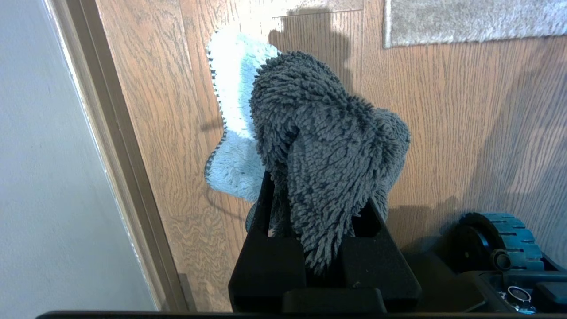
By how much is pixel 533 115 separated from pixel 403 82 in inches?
8.57

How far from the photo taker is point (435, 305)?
0.36 m

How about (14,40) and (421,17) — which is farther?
(421,17)

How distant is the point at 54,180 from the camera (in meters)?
0.34

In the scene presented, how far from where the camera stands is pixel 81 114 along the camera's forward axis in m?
0.38

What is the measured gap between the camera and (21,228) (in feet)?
0.96

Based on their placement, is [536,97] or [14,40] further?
[536,97]

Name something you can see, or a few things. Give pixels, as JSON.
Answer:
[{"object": "cloth", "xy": [328, 145]}]

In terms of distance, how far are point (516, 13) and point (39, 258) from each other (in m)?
0.66

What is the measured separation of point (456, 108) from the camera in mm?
452

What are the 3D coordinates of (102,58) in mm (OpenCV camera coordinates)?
(-256, -151, 406)

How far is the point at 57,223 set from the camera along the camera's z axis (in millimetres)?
340

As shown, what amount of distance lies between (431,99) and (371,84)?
0.318 ft

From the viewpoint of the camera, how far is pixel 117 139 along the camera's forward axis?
0.43 m

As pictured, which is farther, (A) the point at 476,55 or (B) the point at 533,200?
(B) the point at 533,200

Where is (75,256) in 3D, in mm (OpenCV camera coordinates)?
(-264, 116, 365)

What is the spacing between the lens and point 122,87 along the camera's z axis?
1.461ft

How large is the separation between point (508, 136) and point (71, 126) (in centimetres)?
64.6
